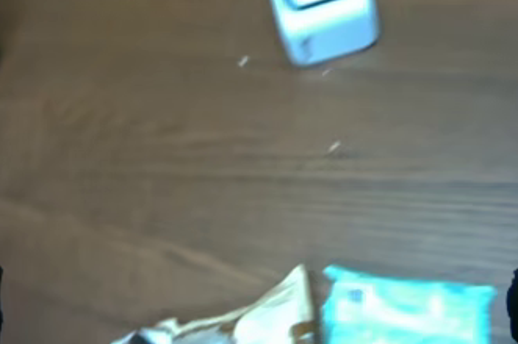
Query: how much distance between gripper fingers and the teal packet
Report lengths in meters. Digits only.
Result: 0.333
